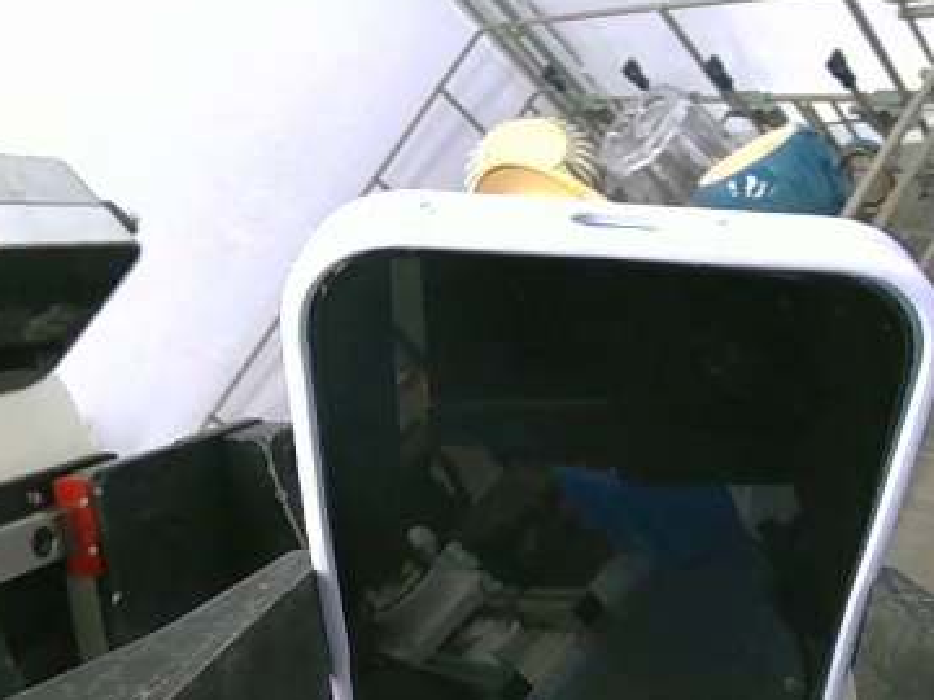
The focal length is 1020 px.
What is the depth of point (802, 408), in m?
0.12
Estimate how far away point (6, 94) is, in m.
0.62
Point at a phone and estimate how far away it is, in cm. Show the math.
Position in the image: (610, 439)
Endpoints: (316, 569), (865, 602)
Span in the image = sqrt((865 - 316)**2 + (602 - 569)**2) = 550 px
Actual span ~ 7.2 cm
Depth = focal length * actual span / span in the image = 1020 * 7.2 / 550 = 13.4 cm
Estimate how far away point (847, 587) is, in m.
0.13
